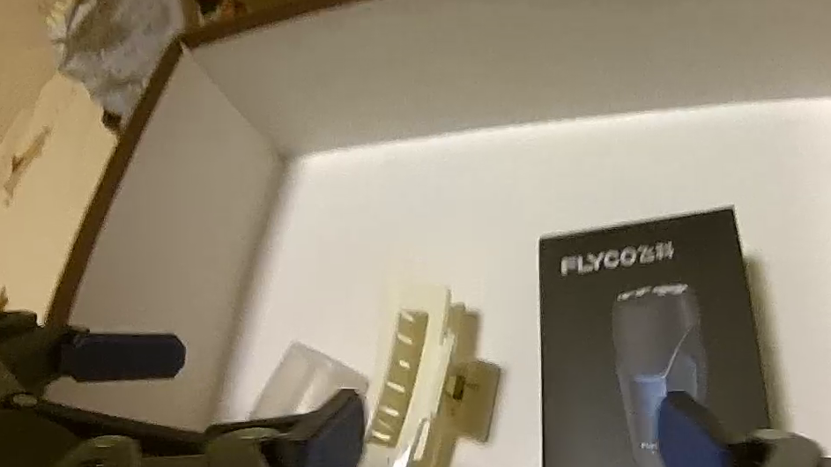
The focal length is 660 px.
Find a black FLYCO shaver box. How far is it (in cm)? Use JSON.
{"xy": [647, 309], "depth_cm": 23.3}
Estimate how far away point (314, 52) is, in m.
0.31
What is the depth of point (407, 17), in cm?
28.9
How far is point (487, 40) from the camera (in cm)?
29.8
